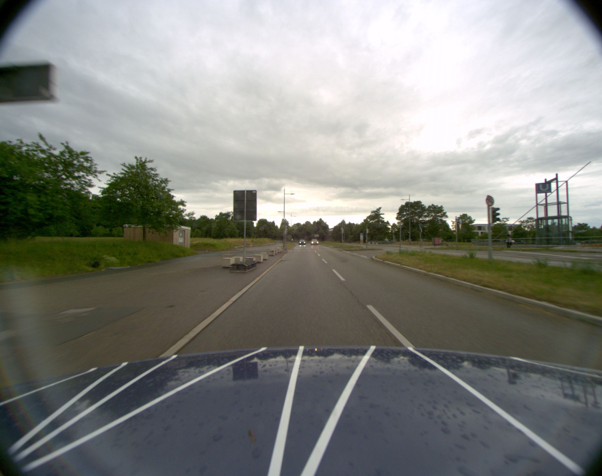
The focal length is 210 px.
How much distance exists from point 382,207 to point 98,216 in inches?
2529

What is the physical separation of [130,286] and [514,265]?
63.1ft

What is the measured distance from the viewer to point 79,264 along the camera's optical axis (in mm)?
10122

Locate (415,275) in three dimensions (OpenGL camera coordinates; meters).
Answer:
(4.84, -1.50, -9.06)

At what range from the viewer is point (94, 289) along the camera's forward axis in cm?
686

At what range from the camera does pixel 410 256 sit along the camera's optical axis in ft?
49.8

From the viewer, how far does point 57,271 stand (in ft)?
29.5

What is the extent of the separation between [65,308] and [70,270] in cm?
645

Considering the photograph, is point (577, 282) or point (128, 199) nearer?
point (577, 282)

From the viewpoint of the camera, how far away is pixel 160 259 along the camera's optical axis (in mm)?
14983

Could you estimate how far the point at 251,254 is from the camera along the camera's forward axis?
21.7 metres

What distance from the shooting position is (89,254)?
1124cm

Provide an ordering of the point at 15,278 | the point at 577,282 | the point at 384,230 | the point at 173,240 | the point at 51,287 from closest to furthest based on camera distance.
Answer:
the point at 577,282, the point at 51,287, the point at 15,278, the point at 173,240, the point at 384,230

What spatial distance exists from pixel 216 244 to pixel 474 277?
82.3ft

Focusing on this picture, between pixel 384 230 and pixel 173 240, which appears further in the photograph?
pixel 384 230

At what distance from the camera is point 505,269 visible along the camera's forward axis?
33.0ft

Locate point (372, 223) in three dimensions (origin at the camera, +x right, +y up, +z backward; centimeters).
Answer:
(2265, 541, -6821)

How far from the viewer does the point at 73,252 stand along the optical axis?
10764 mm

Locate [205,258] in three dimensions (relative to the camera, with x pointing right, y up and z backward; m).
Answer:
(-7.87, -1.47, -17.23)

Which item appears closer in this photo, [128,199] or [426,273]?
[426,273]

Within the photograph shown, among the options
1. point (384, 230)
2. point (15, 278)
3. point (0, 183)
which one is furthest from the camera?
point (384, 230)

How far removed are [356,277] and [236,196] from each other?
23.5 ft

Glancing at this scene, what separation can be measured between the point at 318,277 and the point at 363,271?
2.79m
